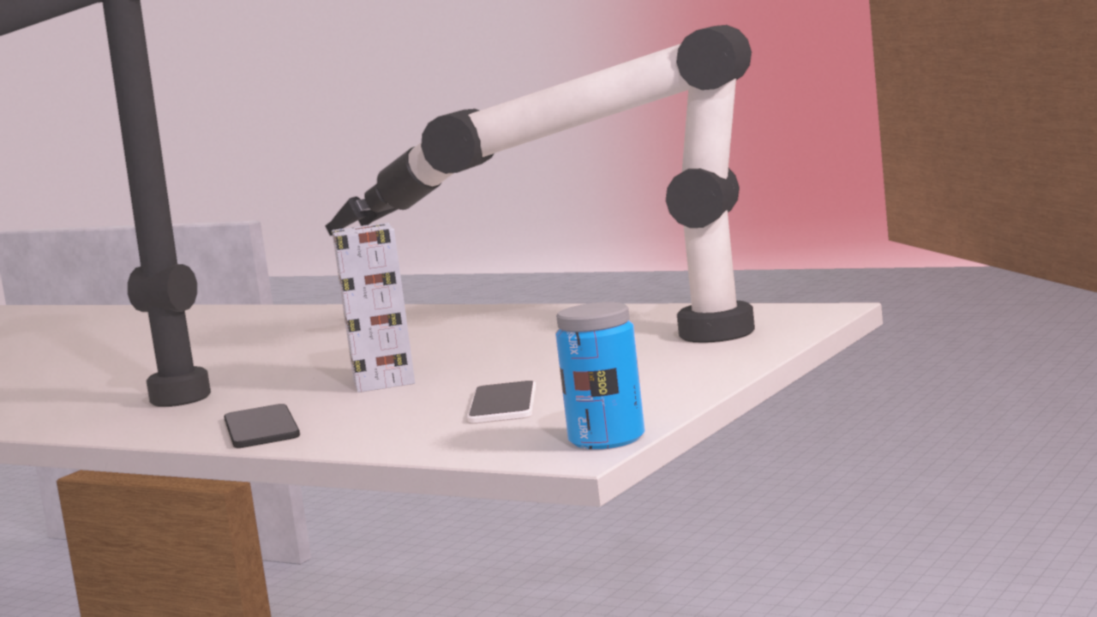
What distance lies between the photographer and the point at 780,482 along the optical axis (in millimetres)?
3915

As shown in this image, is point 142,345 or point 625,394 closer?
point 625,394

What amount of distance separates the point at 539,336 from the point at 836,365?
2.880m

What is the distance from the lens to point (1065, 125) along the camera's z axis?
5.538 meters

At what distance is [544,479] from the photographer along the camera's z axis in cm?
158.6

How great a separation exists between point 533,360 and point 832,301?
394.8 cm

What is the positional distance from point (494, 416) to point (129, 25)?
666 millimetres

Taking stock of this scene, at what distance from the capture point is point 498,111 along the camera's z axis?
2.066 m

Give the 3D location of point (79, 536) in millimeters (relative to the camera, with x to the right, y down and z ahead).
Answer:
(-923, 449, 3284)

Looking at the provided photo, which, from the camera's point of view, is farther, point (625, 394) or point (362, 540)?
point (362, 540)

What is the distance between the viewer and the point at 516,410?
180.4cm

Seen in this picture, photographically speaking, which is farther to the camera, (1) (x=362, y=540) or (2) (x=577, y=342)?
(1) (x=362, y=540)

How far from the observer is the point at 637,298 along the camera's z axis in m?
6.374

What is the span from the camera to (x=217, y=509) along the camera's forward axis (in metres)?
3.065

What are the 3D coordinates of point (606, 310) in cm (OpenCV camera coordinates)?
(5.7, 0.2, 163.8)

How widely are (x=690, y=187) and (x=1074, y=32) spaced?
3777 millimetres

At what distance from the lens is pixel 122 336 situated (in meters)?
2.598

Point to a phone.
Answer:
(502, 402)
